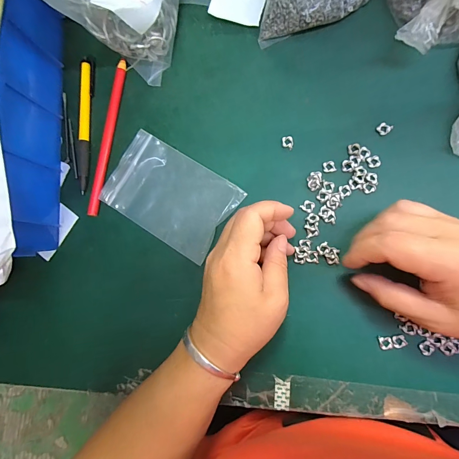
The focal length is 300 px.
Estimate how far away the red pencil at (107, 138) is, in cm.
29.4
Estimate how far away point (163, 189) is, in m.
0.277
